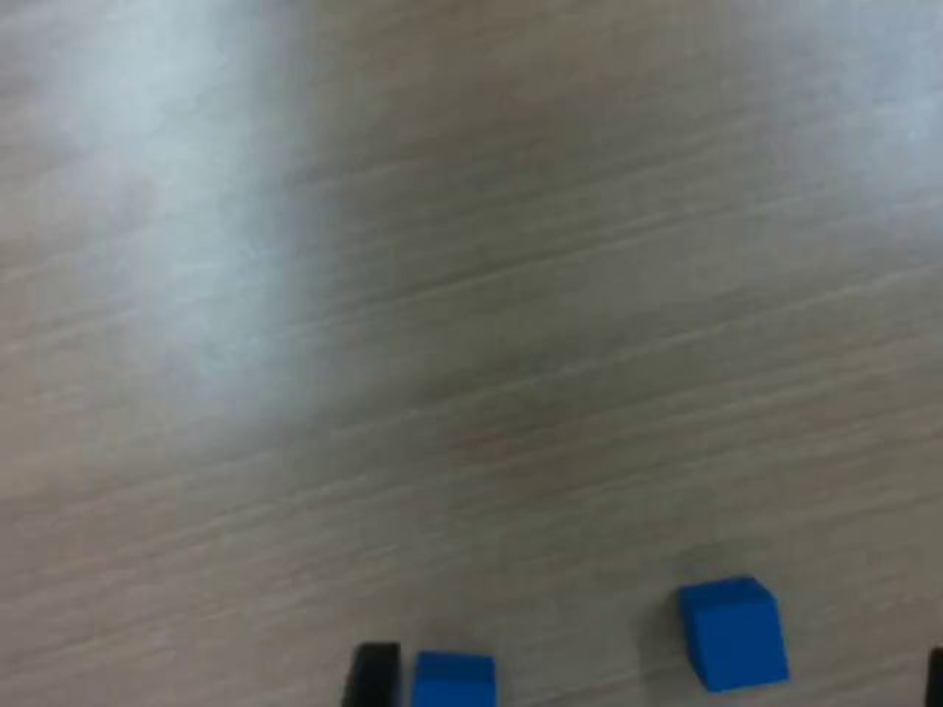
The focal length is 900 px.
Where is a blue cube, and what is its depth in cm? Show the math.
Position in the image: (731, 614)
Opposite edges: (687, 642), (780, 625)
Size in the image = sqrt((780 - 687)^2 + (642 - 625)^2) = 95 px
Actual size ≈ 2.9 cm
Distance = focal length * actual size / size in the image = 900 * 2.9 / 95 = 27.5 cm
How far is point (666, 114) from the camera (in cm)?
29.9
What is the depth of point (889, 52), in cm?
29.9
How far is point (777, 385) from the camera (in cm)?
30.0
